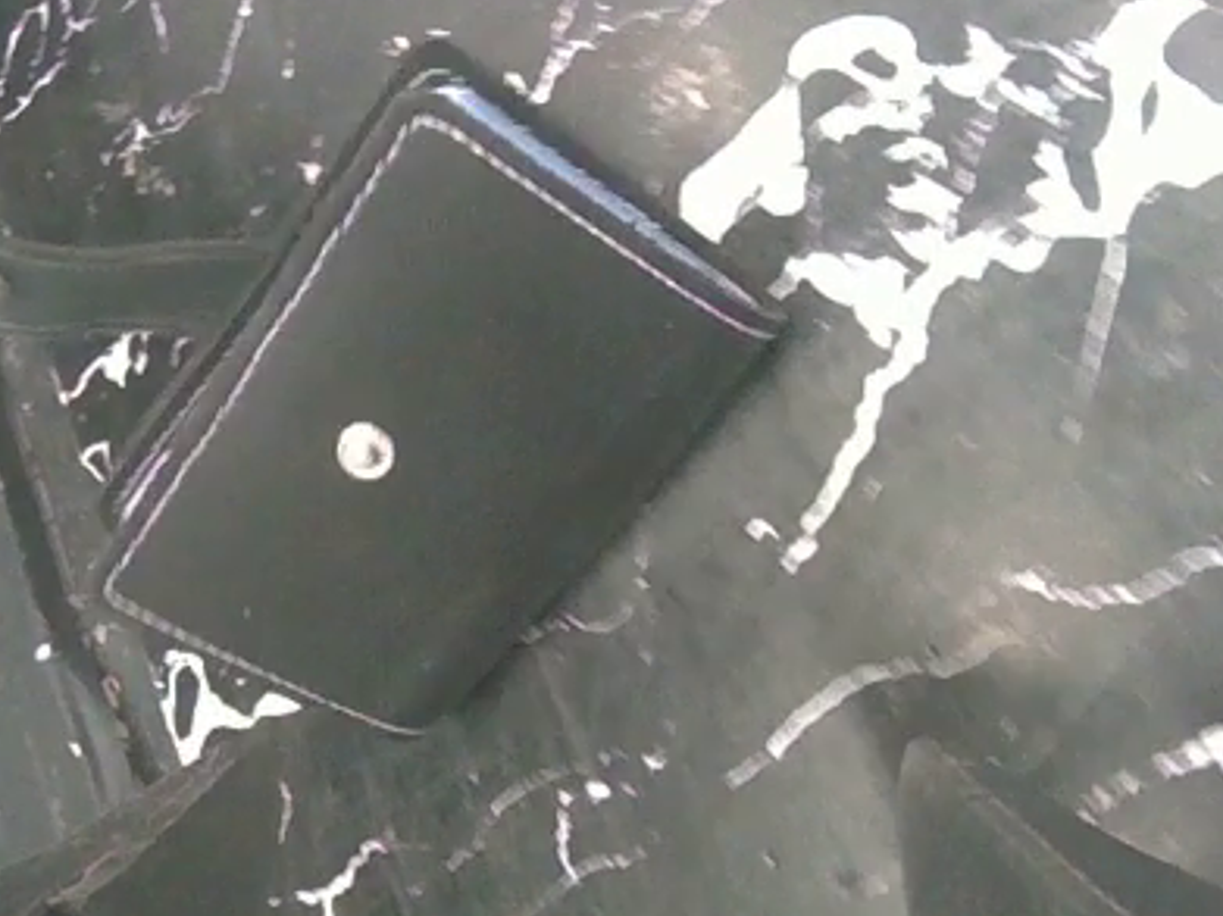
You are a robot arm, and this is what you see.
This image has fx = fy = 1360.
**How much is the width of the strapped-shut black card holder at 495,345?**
approximately 0.103 m

